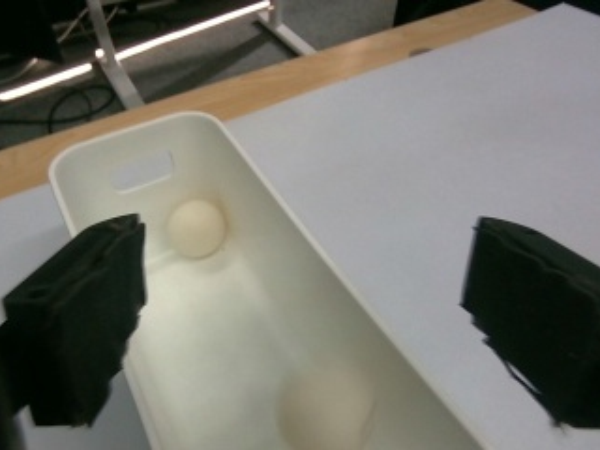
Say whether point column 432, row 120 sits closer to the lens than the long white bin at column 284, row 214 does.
No
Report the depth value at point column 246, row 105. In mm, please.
449 mm
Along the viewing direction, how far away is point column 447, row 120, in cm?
41.6 cm
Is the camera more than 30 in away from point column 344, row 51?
No
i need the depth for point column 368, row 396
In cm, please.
20.2 cm
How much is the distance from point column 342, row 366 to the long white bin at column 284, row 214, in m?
0.086 m
